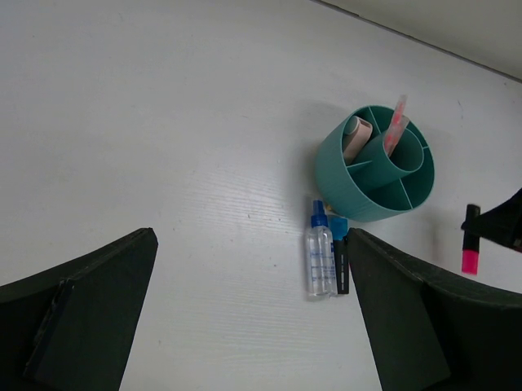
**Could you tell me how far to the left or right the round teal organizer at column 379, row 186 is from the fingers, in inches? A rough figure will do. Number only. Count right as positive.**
7

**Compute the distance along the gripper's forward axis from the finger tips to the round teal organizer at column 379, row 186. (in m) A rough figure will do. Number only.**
0.21

